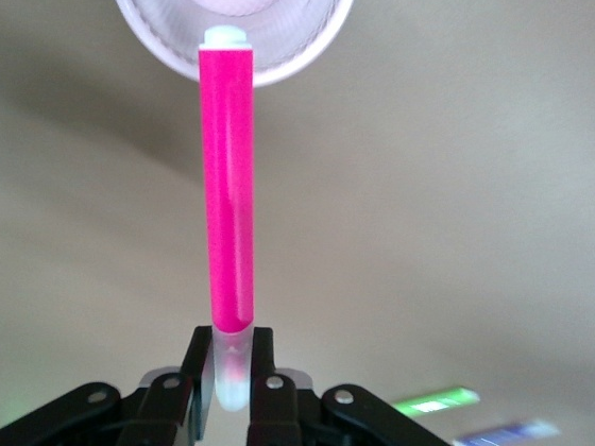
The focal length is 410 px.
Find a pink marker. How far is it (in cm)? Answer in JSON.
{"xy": [225, 53], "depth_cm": 11.1}
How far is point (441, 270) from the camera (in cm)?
39.4
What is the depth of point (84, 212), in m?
0.326
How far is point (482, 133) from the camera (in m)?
0.302
